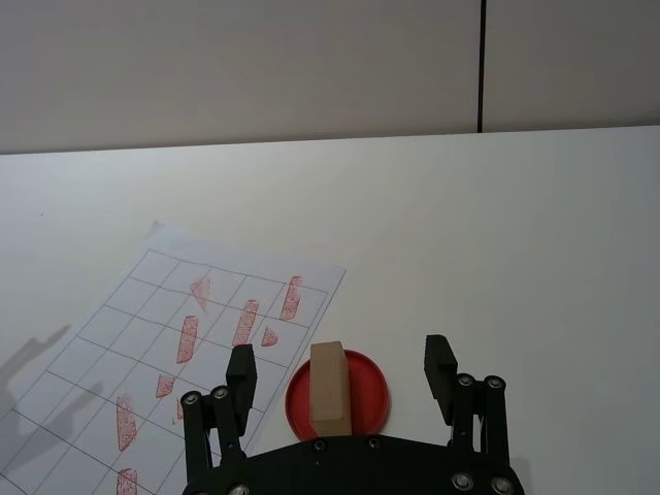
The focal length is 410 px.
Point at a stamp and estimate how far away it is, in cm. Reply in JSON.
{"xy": [329, 390], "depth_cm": 21.5}
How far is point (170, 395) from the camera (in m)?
0.281
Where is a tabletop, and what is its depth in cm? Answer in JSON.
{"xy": [495, 238], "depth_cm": 30.2}
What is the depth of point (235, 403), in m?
0.147
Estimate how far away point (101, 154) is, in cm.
53.2
